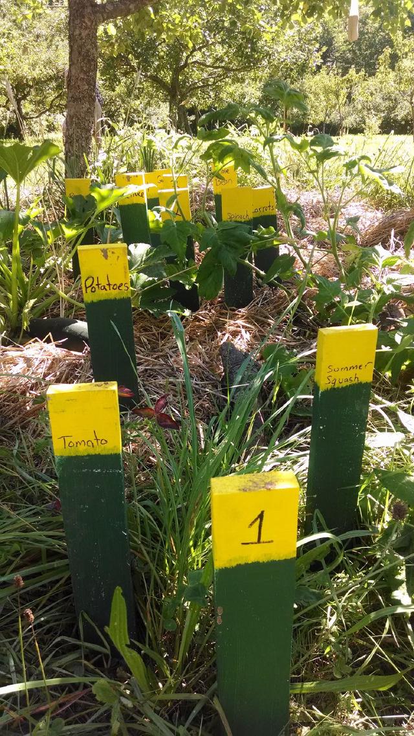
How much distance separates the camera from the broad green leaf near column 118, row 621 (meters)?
0.92 meters.

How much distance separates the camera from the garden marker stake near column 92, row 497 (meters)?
1.02 meters.

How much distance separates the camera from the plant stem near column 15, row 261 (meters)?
1.75 meters.

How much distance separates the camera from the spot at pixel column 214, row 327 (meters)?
1.96 meters.

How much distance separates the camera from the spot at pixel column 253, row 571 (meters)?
0.87 meters.

